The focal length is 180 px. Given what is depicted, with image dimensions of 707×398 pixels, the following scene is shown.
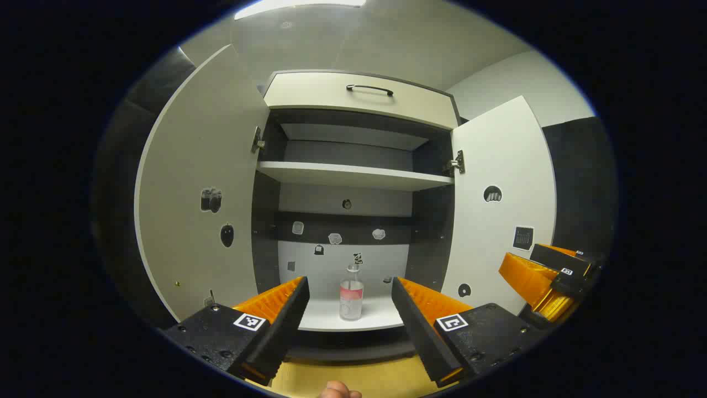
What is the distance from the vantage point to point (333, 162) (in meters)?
0.621

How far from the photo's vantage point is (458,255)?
34.0 cm

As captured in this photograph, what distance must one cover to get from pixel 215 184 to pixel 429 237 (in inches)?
21.38

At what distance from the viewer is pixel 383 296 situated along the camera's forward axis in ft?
1.764

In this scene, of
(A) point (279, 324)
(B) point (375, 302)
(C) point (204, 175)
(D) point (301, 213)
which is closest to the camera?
(A) point (279, 324)

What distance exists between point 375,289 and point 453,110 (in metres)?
0.749

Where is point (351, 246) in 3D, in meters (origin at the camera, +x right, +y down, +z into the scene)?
(-0.004, 0.179, 0.604)

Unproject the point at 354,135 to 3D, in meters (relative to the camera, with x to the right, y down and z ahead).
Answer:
(0.007, -0.250, 0.543)

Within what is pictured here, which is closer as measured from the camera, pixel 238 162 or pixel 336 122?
pixel 238 162

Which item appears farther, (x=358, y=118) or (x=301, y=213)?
(x=301, y=213)

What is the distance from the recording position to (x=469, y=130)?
32.2 centimetres

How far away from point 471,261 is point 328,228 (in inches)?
18.01

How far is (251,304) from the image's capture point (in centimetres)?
8.3

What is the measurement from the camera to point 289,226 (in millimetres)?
587

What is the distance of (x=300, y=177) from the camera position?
0.461 meters

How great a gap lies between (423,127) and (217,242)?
1.749 ft

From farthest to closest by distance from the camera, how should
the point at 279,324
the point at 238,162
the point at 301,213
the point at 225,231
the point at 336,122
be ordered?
1. the point at 301,213
2. the point at 336,122
3. the point at 238,162
4. the point at 225,231
5. the point at 279,324

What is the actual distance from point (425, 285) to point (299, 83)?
0.747m

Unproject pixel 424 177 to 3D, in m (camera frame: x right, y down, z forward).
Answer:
(0.172, -0.066, 0.395)

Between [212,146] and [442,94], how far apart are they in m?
0.596

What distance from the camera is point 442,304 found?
8.5 centimetres

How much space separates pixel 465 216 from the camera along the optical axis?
13.34 inches

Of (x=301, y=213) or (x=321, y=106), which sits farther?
(x=301, y=213)
